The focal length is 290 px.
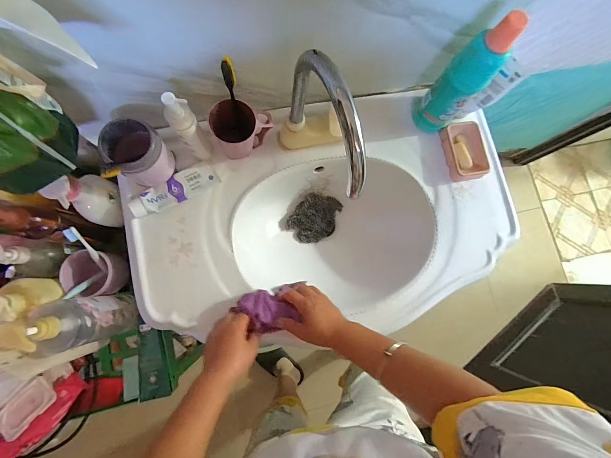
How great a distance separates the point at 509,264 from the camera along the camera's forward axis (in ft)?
5.392

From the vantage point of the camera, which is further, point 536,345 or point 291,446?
point 536,345

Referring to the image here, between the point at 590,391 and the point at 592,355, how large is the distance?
162 mm

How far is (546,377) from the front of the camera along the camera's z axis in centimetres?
128.5

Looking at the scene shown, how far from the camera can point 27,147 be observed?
336mm

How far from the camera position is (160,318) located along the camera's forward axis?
1.717ft

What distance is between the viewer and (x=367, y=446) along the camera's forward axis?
311 millimetres

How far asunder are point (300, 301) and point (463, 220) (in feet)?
1.257

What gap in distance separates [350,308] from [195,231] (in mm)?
346

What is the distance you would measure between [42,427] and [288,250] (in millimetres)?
564

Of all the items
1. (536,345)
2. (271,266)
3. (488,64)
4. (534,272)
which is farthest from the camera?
(534,272)

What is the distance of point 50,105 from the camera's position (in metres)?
0.369

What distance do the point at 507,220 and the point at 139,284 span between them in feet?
2.438

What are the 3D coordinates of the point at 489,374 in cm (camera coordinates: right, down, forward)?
(69.7, 55.2, 111.8)

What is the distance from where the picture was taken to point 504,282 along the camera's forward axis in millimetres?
1698

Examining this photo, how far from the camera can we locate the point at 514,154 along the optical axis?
4.458 feet

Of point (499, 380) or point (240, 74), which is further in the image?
point (499, 380)

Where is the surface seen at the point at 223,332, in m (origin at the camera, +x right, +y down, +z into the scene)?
(-0.130, 0.162, 0.464)

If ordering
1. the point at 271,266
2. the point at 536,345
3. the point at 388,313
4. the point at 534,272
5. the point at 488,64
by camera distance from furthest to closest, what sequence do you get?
the point at 534,272 → the point at 536,345 → the point at 271,266 → the point at 388,313 → the point at 488,64

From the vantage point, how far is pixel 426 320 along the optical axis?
4.750ft

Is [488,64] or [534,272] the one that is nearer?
[488,64]

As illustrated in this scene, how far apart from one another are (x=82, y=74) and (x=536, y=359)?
5.871ft

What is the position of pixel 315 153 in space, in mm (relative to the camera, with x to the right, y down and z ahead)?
(20, -155, 602)
